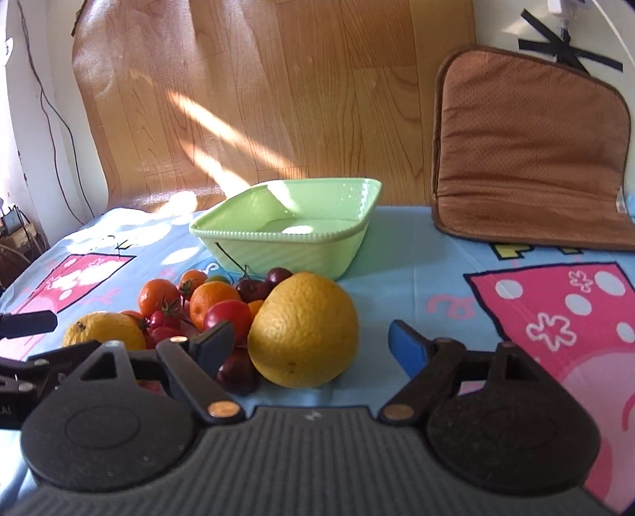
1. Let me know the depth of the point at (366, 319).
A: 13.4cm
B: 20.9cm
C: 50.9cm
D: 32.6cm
B
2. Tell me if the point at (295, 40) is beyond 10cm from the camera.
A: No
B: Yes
B
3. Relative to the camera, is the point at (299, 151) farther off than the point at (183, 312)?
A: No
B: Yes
B
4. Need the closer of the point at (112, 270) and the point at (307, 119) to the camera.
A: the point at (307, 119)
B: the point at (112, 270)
B
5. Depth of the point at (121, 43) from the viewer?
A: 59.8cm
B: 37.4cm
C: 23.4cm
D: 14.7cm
B
